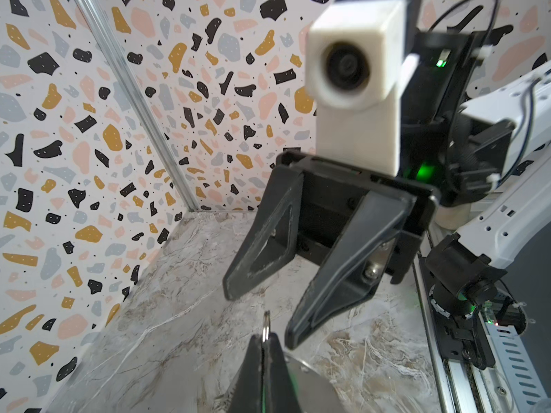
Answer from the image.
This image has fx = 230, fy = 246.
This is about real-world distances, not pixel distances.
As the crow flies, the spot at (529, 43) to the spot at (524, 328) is 47.7 centimeters.
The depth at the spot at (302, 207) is 16.2 centimeters.
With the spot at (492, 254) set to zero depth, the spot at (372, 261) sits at -20.4 centimeters.
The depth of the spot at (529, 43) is 47.0 centimeters.
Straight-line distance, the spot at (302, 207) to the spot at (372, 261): 5.4 centimeters.
